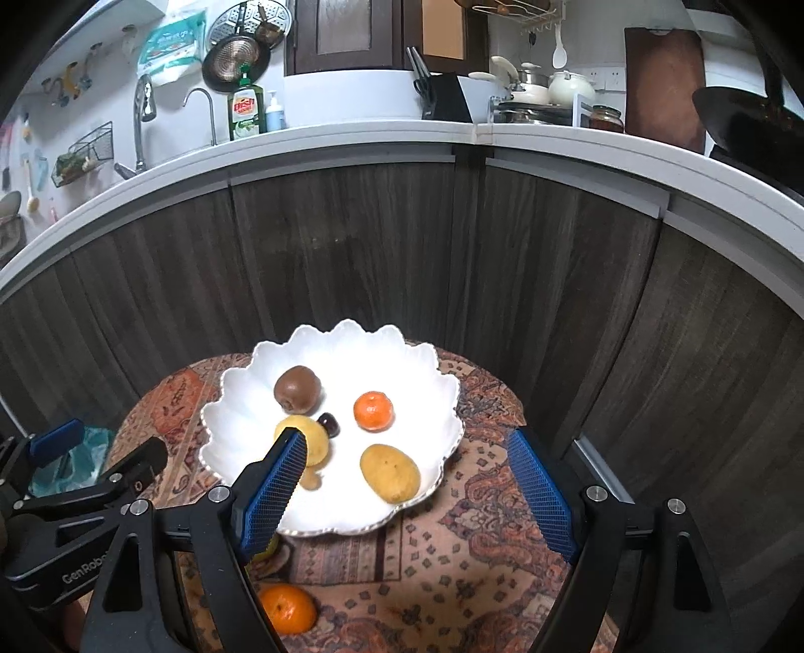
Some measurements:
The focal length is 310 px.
Which is closer to the camera if you compare the white scalloped bowl near (353, 361) and the orange near (372, 407)?
the orange
What's the distance from my viewpoint to the dark cherry near (330, 425) in centimeters?
approx. 33.3 cm
How wide is the orange near (372, 407), for grasping purposes in centimeters?
approx. 4.5 cm
